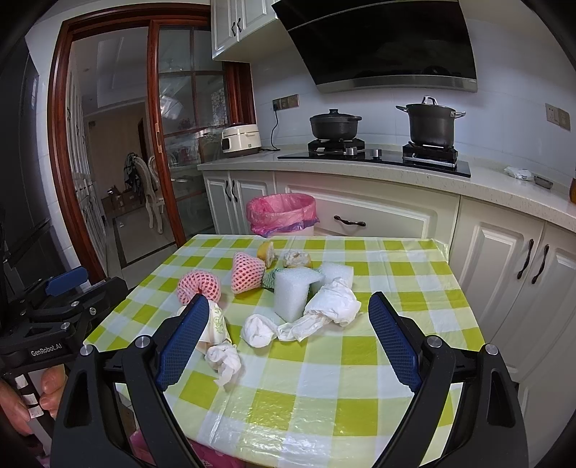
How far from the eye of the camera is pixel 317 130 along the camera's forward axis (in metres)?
0.938

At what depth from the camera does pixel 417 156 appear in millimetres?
684

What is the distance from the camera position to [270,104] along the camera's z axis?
150.6 centimetres

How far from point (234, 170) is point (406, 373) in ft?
4.005

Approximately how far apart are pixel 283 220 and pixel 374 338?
0.463m

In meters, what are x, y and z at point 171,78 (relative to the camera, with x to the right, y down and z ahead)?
(-0.886, -1.196, 1.167)

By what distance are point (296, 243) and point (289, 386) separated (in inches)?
16.76

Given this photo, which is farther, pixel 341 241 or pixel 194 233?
pixel 194 233

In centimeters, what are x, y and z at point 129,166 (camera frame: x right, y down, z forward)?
(-198.3, -88.9, 211.1)

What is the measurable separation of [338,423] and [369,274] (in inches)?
13.09

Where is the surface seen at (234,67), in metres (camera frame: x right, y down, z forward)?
(-0.473, -1.455, 1.438)

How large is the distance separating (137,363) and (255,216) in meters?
0.676

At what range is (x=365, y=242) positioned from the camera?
606mm

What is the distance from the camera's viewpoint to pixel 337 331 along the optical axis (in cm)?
34.7

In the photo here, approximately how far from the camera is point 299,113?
1.377 meters

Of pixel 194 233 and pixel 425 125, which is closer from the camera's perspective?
pixel 425 125

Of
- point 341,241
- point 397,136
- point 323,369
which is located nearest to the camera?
point 323,369

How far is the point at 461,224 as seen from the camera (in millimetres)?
492

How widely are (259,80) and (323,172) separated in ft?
4.401

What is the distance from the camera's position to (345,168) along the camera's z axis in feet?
2.216

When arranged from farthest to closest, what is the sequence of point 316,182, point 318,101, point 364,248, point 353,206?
point 318,101 → point 316,182 → point 353,206 → point 364,248

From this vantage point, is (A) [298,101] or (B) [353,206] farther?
(A) [298,101]

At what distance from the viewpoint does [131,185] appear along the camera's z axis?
2231 mm
